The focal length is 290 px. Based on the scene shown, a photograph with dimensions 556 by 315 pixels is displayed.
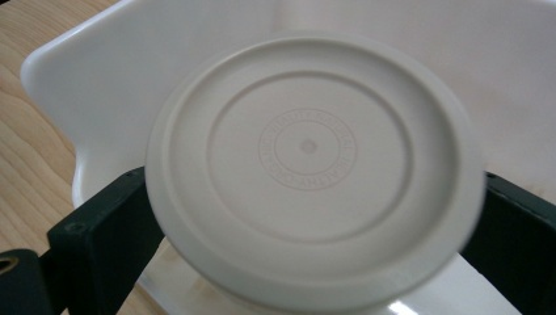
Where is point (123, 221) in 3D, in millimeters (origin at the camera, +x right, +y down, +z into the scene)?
(-36, 15, 67)

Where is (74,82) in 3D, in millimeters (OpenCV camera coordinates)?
(-71, -26, 99)

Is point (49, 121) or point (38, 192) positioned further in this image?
point (49, 121)

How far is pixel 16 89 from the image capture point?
215 millimetres

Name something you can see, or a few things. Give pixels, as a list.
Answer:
- round cream lid [315,172]

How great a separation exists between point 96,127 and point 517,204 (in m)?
0.138

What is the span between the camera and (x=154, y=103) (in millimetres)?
132

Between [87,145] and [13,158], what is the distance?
0.117m

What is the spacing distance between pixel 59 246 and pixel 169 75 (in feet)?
0.310

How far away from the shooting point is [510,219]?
0.066m

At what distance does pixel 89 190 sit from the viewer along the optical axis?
11.2 cm

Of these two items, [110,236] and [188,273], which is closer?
[110,236]

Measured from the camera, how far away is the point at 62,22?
259mm

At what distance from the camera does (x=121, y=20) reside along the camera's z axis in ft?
0.340

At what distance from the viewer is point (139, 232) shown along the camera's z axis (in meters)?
0.073

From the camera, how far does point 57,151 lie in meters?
0.183

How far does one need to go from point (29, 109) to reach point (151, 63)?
5.87 inches
